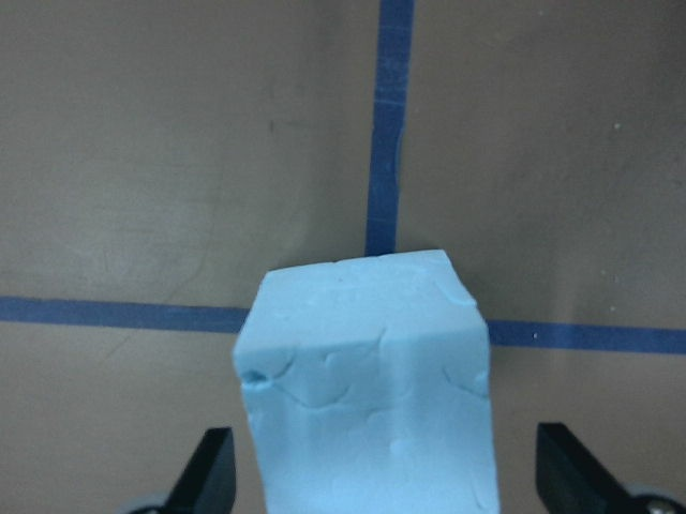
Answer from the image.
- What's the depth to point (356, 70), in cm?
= 15.2
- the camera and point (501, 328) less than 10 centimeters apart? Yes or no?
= No
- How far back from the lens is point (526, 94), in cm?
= 15.3
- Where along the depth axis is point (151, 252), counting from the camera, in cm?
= 17.1
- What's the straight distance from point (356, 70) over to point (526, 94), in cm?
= 5.3
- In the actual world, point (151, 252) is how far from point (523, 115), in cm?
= 13.0
